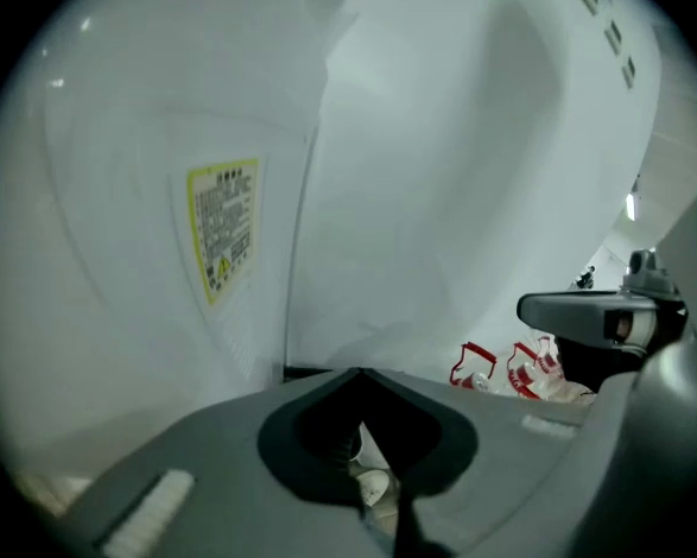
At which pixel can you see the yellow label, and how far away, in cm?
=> (223, 229), 7.8 centimeters
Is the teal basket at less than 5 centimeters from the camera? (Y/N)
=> Not in frame.
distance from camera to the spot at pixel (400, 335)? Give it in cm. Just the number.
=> 48.6
